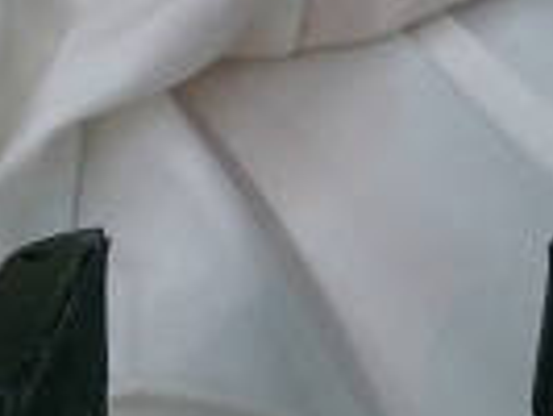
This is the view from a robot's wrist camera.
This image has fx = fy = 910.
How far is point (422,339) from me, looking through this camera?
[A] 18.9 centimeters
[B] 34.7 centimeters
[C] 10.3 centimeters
A
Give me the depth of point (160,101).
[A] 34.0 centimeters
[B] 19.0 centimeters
B
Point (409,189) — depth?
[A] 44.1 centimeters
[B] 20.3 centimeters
B
